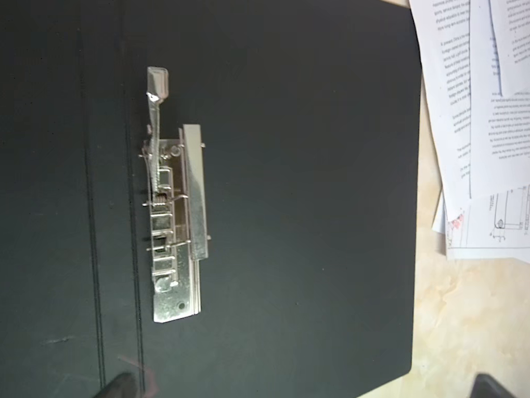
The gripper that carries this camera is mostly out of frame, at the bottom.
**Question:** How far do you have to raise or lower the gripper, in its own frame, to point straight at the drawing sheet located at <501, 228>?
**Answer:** Down: 12.6 centimetres.

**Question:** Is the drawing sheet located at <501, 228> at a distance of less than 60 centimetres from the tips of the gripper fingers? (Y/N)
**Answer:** Y.

